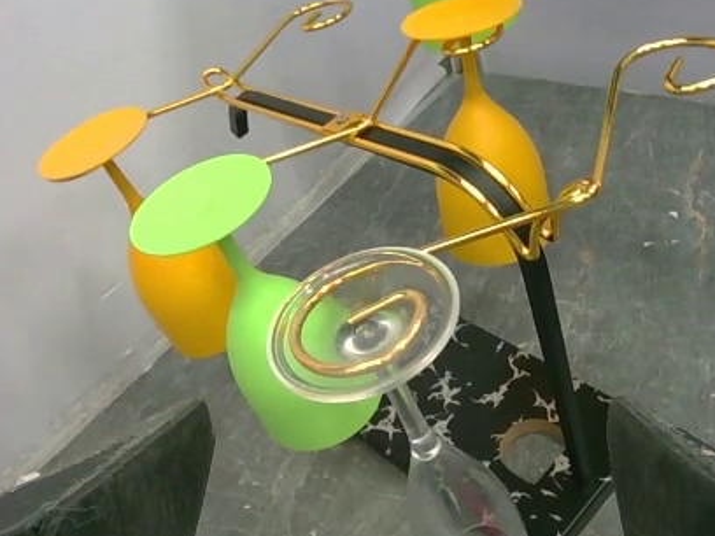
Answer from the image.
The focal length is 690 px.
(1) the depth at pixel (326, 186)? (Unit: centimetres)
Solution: 85.2 centimetres.
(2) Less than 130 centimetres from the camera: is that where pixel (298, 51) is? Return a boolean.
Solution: True
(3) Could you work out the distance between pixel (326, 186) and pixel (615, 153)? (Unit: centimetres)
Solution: 34.0 centimetres.
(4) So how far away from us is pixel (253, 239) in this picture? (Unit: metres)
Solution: 0.791 metres.
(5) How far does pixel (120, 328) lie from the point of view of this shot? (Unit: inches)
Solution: 27.5 inches.
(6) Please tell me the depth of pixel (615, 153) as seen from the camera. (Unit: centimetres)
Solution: 73.3 centimetres.
